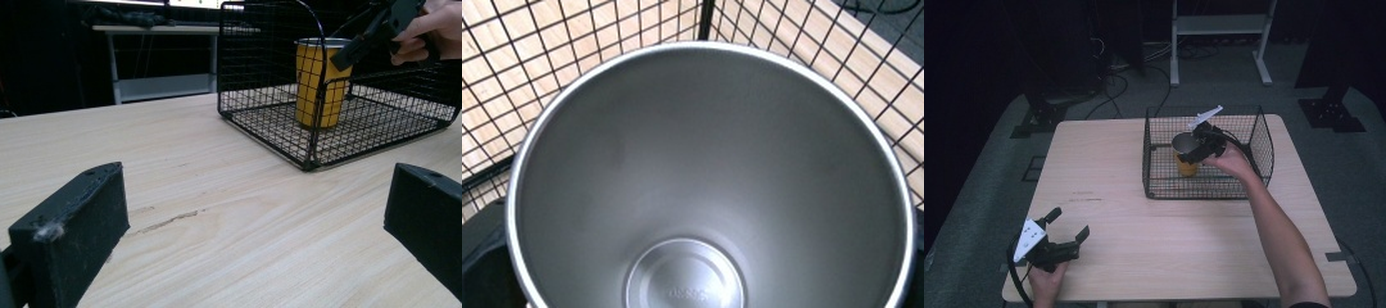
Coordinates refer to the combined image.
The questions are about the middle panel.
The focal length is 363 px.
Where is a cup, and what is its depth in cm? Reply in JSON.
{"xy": [707, 205], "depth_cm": 12.5}
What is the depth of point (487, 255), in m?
0.06
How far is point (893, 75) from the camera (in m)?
0.25
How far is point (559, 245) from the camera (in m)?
0.08
